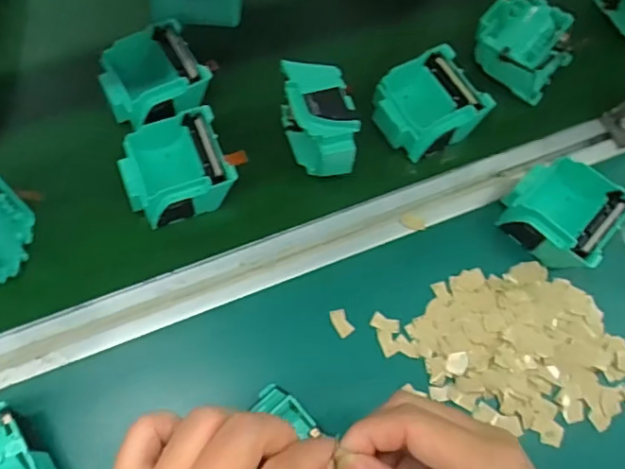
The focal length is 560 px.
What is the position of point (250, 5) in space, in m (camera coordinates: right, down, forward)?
(-0.059, -0.216, 0.532)

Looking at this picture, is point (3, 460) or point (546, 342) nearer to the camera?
point (3, 460)

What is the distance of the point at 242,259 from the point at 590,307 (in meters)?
0.265

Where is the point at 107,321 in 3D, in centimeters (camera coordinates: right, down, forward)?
(-15.1, 6.4, 41.6)

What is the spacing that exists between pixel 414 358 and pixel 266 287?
121mm

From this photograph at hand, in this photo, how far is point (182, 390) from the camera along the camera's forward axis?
0.414 m

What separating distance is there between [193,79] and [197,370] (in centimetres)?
23.1

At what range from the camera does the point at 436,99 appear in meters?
0.479

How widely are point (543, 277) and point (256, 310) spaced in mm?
223

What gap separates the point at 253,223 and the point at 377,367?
0.150 meters

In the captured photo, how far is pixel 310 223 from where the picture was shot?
1.483 ft

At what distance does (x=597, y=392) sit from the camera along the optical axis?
1.328 feet

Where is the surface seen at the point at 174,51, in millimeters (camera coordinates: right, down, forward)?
(-117, -155, 477)

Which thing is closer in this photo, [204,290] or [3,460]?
[3,460]

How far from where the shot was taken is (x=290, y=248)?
0.437 metres

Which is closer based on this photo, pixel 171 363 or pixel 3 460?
pixel 3 460

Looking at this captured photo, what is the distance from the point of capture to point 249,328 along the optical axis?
42.3cm

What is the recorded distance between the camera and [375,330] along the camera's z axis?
418mm

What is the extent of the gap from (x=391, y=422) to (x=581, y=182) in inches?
11.32

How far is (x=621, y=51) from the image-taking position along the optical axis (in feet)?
1.786

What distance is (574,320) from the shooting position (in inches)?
16.54

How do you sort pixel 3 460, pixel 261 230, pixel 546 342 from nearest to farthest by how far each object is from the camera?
pixel 3 460 → pixel 546 342 → pixel 261 230

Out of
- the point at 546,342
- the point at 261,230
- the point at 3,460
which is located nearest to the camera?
the point at 3,460
